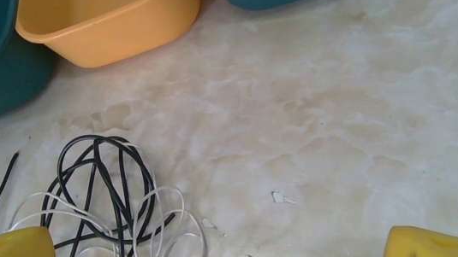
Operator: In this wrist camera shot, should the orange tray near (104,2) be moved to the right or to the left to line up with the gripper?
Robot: right
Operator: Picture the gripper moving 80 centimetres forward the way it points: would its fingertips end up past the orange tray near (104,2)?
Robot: yep
